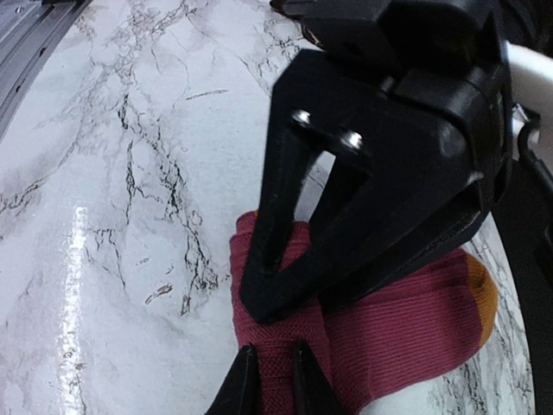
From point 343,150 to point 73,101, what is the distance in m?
0.160

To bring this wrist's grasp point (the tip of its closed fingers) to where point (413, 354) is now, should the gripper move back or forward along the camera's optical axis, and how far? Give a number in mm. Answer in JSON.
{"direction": "forward", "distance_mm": 20}

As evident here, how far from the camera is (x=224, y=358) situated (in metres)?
0.104

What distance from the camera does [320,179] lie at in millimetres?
165

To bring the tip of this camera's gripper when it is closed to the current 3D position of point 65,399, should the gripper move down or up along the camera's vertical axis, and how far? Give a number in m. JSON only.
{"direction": "down", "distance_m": 0.020}

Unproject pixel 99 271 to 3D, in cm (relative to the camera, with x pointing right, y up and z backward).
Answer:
(-6.9, -2.6, -10.6)

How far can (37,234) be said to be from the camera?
0.336ft

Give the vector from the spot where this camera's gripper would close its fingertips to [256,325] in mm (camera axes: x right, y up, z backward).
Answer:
(-6, 11, -1)

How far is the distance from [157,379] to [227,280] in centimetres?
5.0

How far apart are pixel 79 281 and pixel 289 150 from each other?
0.095 meters

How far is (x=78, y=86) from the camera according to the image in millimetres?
150

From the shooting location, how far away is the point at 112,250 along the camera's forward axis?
0.111 meters

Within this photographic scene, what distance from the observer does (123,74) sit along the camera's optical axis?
16.6 centimetres

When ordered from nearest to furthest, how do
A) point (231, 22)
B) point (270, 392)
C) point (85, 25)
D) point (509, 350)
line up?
point (270, 392)
point (509, 350)
point (85, 25)
point (231, 22)

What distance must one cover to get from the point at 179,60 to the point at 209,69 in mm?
24

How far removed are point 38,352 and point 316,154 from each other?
0.127 m

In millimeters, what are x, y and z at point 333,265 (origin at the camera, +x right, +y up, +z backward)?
(16, -15, -74)

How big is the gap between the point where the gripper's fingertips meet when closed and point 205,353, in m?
0.028

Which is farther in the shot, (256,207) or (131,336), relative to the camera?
(256,207)

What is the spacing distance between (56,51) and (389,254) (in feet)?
0.811

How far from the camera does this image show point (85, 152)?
13.0 cm

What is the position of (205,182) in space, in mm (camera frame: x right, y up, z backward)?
(-31, 11, -142)

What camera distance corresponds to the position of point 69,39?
172 mm

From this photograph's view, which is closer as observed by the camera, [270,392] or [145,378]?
[270,392]

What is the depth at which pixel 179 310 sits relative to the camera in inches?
4.26

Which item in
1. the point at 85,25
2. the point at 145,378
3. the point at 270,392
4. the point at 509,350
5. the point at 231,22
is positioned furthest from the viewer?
the point at 231,22

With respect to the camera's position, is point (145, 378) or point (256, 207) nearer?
point (145, 378)
